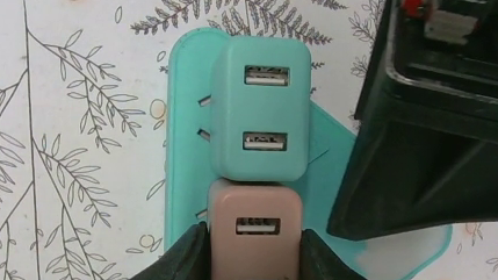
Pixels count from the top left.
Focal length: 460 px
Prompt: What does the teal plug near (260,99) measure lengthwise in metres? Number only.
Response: 0.04

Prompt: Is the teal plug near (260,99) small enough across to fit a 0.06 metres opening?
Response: Yes.

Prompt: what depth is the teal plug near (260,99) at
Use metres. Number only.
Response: 0.13

